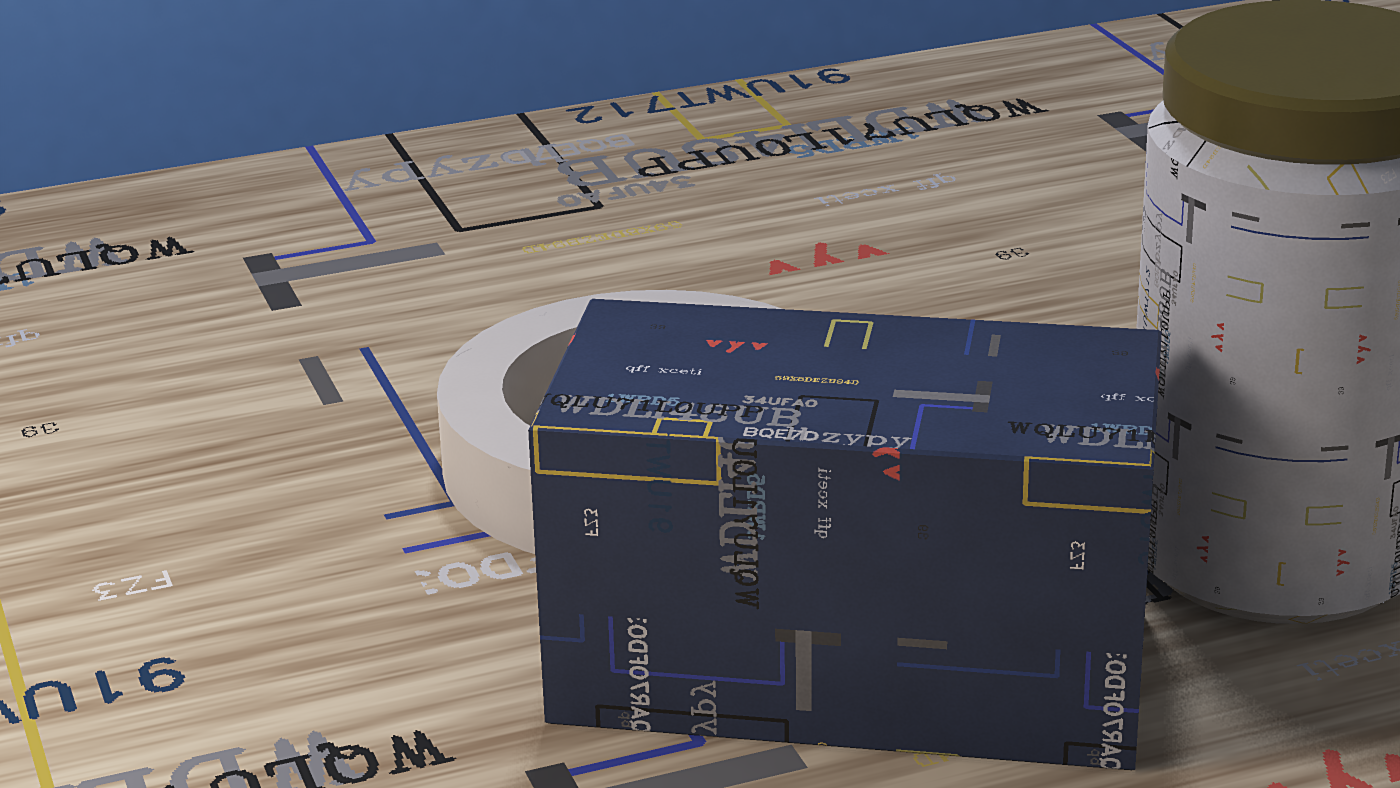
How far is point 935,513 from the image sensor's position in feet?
1.95

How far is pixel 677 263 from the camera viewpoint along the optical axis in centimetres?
85.6

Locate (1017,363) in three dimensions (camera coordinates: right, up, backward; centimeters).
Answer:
(7.0, 0.7, -62.4)

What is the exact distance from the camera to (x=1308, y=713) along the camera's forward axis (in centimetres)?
63.5

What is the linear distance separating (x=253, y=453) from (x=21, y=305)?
12.5 centimetres

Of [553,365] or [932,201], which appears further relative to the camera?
[932,201]

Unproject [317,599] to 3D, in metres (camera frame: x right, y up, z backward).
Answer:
(-0.093, -0.050, -0.688)

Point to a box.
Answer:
(847, 530)

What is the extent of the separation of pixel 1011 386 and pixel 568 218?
29.9 cm

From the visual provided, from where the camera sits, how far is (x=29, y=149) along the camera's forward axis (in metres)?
1.01

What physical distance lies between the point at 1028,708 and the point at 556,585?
4.18 inches

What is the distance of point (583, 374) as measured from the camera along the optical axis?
0.62 metres

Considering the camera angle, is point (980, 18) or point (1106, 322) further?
point (980, 18)

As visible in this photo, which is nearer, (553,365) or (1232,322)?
(1232,322)

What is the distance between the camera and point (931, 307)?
32.47 inches

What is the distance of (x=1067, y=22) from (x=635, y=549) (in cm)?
58.3

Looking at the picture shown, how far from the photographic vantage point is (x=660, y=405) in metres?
0.61

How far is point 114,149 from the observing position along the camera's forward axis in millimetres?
1022
